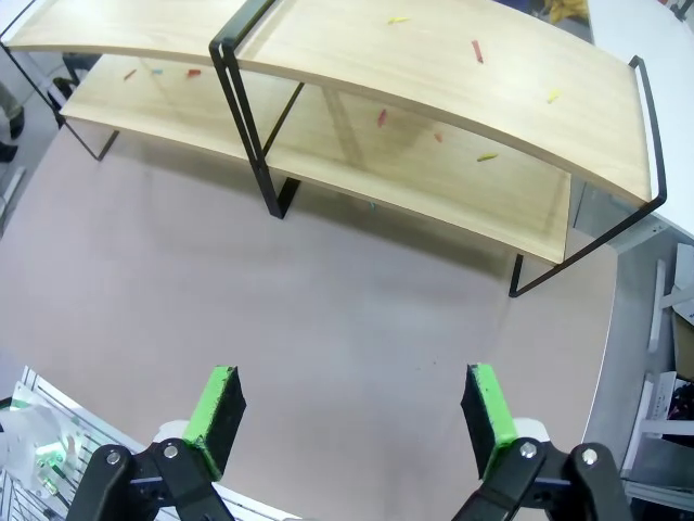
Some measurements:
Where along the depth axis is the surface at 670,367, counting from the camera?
About 126 centimetres.
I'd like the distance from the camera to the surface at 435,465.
About 52 centimetres.
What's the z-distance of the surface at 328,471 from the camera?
About 52 centimetres.
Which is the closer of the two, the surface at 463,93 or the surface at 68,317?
The surface at 463,93.
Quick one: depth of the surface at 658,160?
About 26 centimetres.
